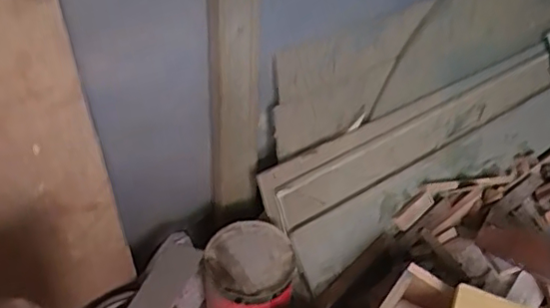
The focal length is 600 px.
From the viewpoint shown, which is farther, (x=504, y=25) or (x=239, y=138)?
(x=504, y=25)

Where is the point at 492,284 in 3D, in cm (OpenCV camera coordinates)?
(43.8, 26.3, 118.1)

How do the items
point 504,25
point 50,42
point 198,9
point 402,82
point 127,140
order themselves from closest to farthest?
point 50,42 < point 198,9 < point 127,140 < point 402,82 < point 504,25

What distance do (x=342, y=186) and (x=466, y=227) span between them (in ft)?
1.027

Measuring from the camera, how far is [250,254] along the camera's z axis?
3.335 feet

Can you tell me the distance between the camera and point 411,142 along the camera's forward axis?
125.4cm

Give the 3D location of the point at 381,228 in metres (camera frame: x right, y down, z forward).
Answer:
(0.215, 0.151, 1.192)

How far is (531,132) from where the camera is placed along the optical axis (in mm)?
1454

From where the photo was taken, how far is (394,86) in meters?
1.235

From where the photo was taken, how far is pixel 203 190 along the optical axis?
112.1 cm

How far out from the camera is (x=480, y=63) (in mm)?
1363

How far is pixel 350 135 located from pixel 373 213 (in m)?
0.164

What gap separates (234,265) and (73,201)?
29.0 cm

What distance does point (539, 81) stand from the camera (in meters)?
1.487

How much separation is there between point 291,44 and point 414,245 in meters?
0.477

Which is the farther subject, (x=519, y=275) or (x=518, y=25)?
(x=518, y=25)

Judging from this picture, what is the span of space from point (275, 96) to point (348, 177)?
224mm

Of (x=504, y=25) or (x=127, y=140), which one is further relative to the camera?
(x=504, y=25)

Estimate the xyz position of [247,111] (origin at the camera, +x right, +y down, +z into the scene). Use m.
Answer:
(-0.050, -0.076, 1.066)

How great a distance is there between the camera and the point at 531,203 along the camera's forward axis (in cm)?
133.5

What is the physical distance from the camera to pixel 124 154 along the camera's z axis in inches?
40.96

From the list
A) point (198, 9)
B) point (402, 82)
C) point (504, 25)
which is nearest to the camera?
point (198, 9)

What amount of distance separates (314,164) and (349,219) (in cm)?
13.5
